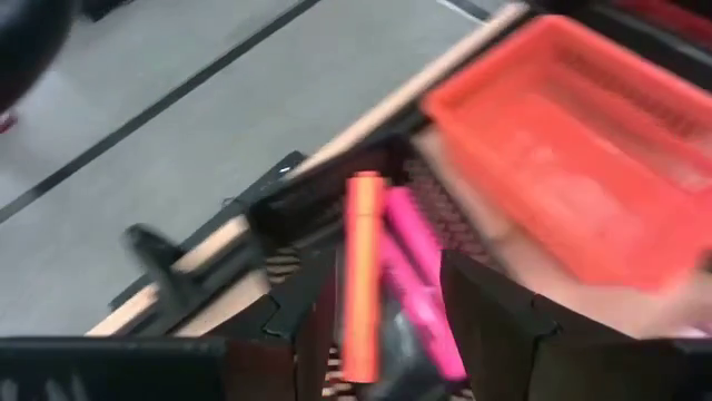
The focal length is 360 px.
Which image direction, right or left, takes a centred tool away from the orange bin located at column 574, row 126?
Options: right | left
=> left
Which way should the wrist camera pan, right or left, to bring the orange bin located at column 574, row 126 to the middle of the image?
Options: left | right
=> right
